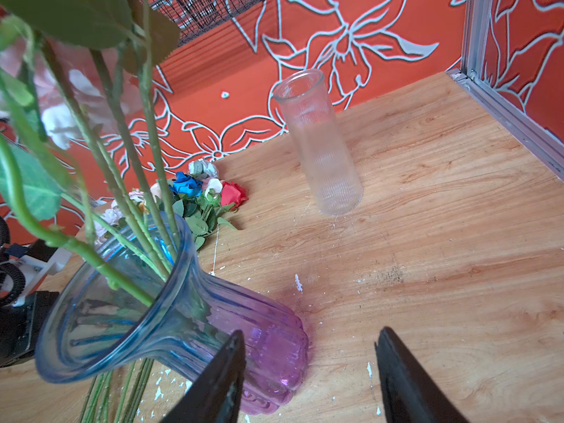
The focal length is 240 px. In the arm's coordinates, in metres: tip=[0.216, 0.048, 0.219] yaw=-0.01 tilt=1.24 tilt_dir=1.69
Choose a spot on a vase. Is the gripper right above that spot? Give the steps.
Vase: at (261, 329)
Going straight down, the gripper lands at: (388, 398)
Error right in the picture ≈ -0.091 m
Error up in the picture ≈ 0.043 m
Picture right, in the arm's axes = (cos(yaw), sin(yaw)) = (cos(-0.01), sin(-0.01)) = (1.000, -0.010)
Picture up, in the arm's axes = (-sin(yaw), cos(yaw)) = (0.010, 1.000)
Move = error right × picture right + error up × picture up = -0.091 × (1.000, -0.010) + 0.043 × (0.010, 1.000) = (-0.091, 0.044) m
Target = tip + move = (0.216, 0.048) + (-0.091, 0.044) = (0.125, 0.092) m
Length of the move = √((-0.091)² + 0.044²) = 0.101 m
Lined up (within 0.02 m)? 0.101 ≥ 0.02, so no
